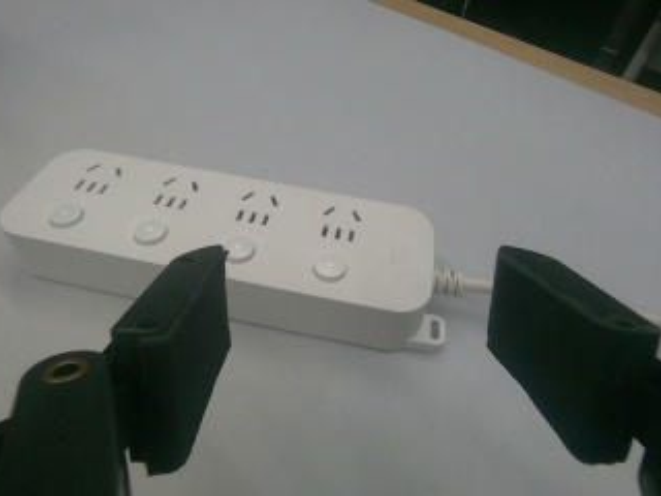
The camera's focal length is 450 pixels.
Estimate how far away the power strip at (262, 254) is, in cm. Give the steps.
Real span: about 20.4 cm
Opposite edges: (4, 207), (433, 285)
Apparent span = sqrt((433 - 4)^2 + (285 - 207)^2) = 436 px
Depth = focal length * real span / apparent span = 450 * 20.4 / 436 = 21.1 cm
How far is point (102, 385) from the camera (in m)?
0.062
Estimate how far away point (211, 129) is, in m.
0.323
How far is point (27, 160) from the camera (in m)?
0.285
